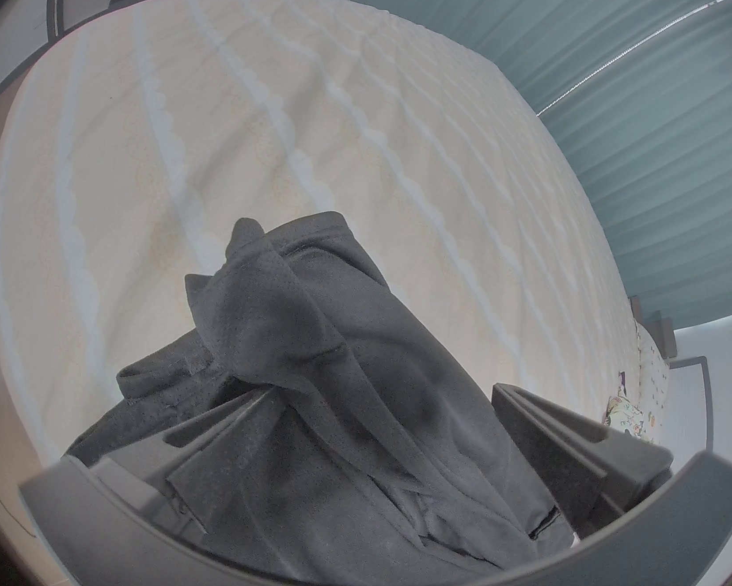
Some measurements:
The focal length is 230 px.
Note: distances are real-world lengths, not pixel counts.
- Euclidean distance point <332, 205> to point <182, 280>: 101 mm.
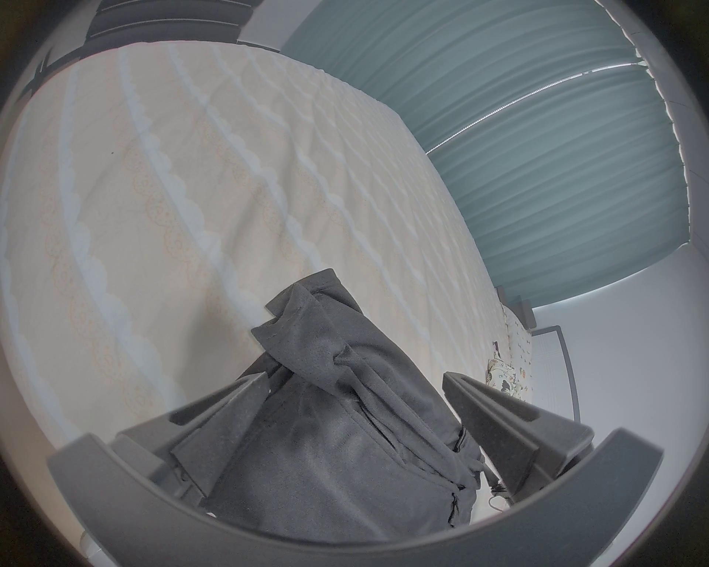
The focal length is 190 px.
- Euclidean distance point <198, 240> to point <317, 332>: 109 mm.
